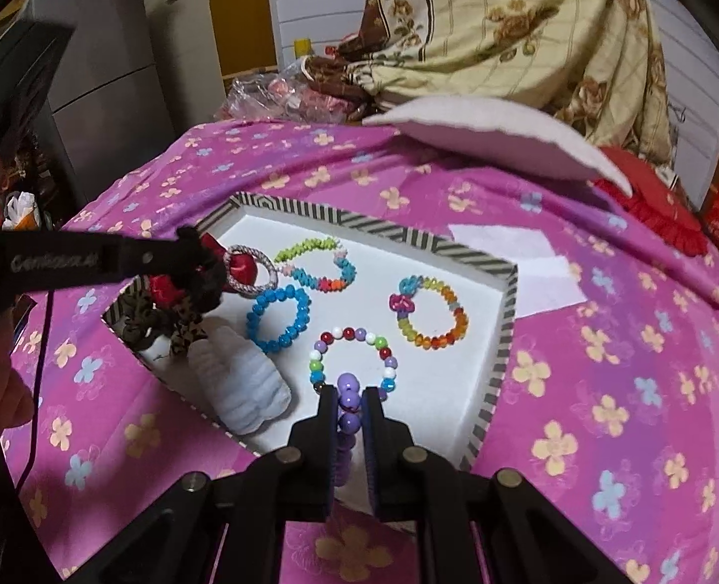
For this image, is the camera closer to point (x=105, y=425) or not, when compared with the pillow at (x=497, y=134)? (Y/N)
Y.
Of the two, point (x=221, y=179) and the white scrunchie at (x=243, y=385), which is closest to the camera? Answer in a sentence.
The white scrunchie at (x=243, y=385) is in front.
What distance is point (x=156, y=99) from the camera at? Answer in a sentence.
Its depth is about 97.9 centimeters.
